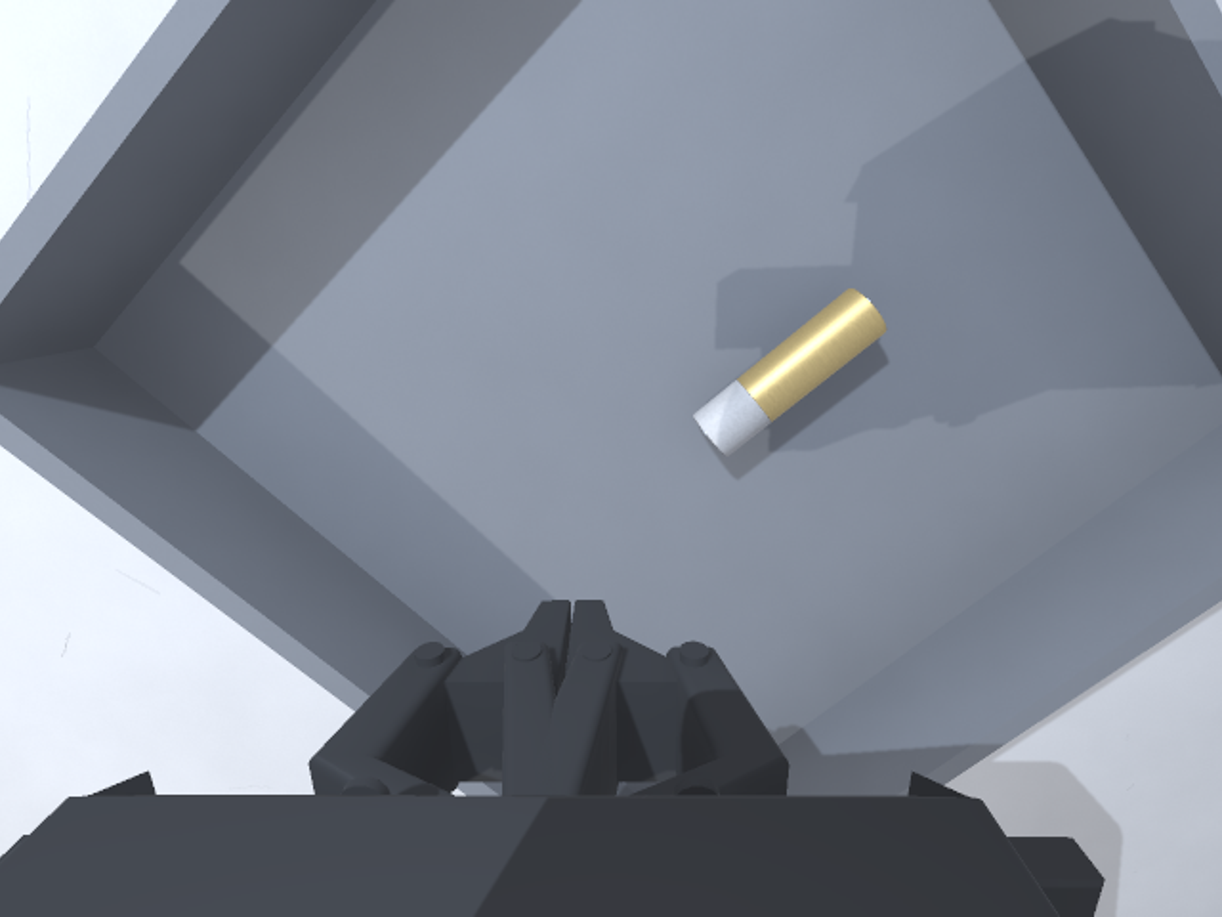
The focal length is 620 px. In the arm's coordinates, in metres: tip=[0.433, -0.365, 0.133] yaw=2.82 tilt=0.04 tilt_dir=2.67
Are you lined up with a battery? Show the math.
Battery: pixel (791, 371)
Spot straight below the gripper: (582, 516)
Offset right in the picture ~ 0.052 m
Offset up in the picture ~ 0.044 m
Picture right, in the arm's axes = (cos(yaw), sin(yaw)) = (cos(2.82), sin(2.82)) = (-0.949, 0.316)
Picture up, in the arm's axes = (-sin(yaw), cos(yaw)) = (-0.316, -0.949)
Move = offset right * picture right + offset up * picture up = 0.052 * (-0.949, 0.316) + 0.044 * (-0.316, -0.949) = (-0.063, -0.025) m
Goal = tip + move = (0.433, -0.365) + (-0.063, -0.025) = (0.370, -0.390) m
Length of the move = sqrt((-0.063)**2 + (-0.025)**2) = 0.068 m
Lined up (within 0.02 m)? 0.068 >= 0.02, so no
